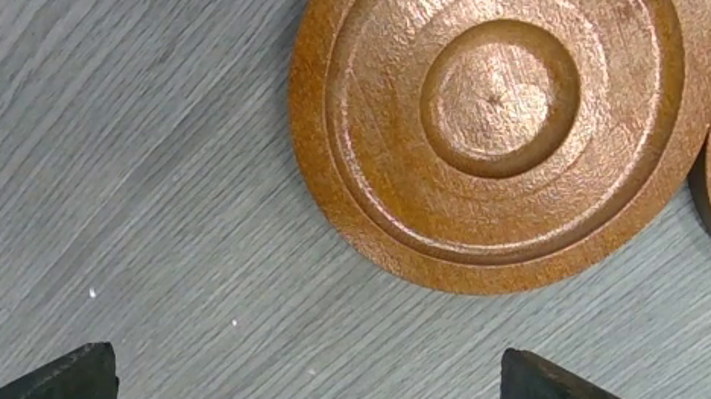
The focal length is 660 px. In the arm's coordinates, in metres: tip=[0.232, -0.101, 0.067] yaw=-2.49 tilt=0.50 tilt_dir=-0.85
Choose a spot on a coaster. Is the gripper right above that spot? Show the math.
Coaster: at (508, 62)
Where the gripper would land: (316, 270)
Offset right in the picture ≈ 0.050 m
Offset up in the picture ≈ 0.062 m
Picture right, in the arm's axes = (cos(yaw), sin(yaw)) = (cos(-2.49), sin(-2.49)) = (-0.795, -0.606)
Picture up, in the arm's axes = (-sin(yaw), cos(yaw)) = (0.606, -0.795)
Move = offset right × picture right + offset up × picture up = 0.050 × (-0.795, -0.606) + 0.062 × (0.606, -0.795) = (-0.002, -0.080) m
New position = tip + move = (0.232, -0.101) + (-0.002, -0.080) = (0.230, -0.181) m
Distance to move = √((-0.002)² + (-0.080)²) = 0.080 m
Lined up (within 0.02 m)? 0.080 ≥ 0.02, so no
